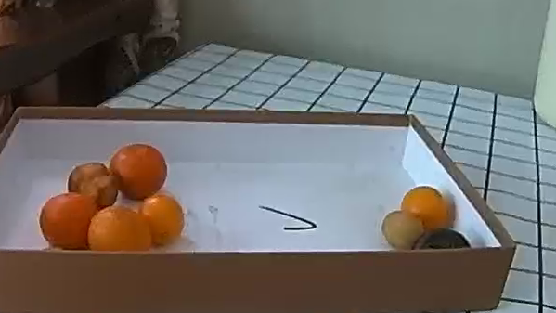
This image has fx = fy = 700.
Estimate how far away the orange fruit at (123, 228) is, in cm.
43.2
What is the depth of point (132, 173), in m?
0.50
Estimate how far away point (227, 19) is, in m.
0.93
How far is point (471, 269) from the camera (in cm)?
38.7
